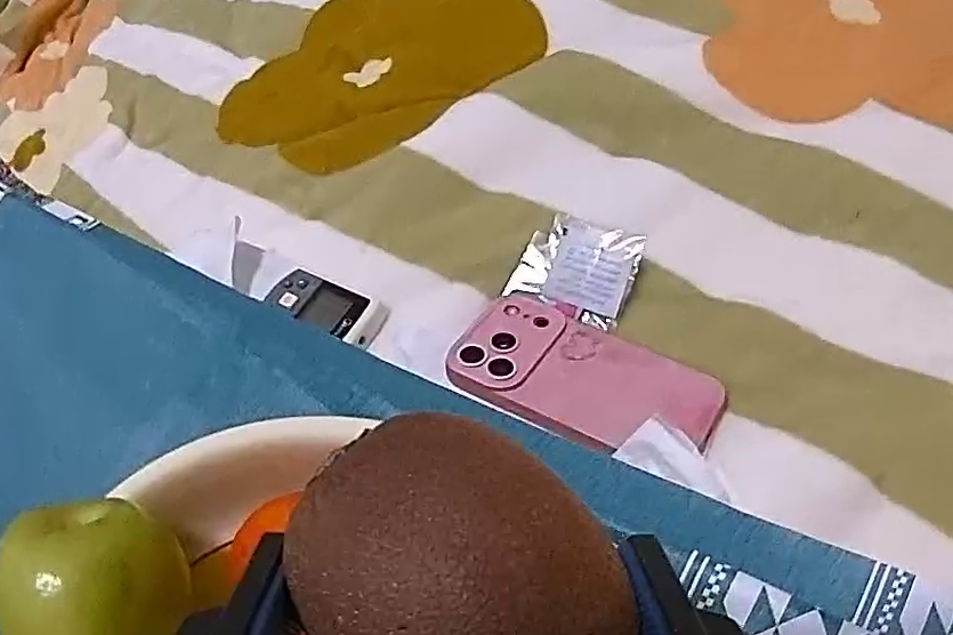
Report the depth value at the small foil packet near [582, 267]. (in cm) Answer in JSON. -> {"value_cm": 41.4}
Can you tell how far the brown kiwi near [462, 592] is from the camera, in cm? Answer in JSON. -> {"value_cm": 9.2}
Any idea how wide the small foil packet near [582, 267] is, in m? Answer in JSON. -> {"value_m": 0.068}
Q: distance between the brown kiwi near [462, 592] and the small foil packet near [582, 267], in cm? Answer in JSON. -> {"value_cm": 34.4}
